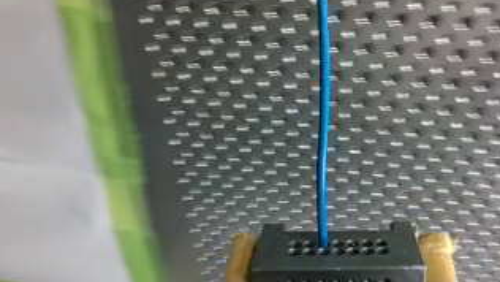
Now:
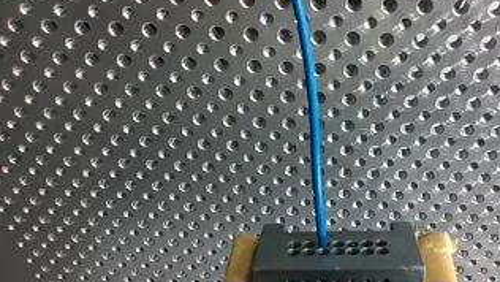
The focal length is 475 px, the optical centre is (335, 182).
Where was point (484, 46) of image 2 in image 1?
out of view
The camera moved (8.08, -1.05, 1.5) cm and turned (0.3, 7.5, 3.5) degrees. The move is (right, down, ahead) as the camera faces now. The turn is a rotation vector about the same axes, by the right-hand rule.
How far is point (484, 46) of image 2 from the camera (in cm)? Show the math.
Match in image 1: out of view, so can't triangulate
Depth ≈ 28.4 cm
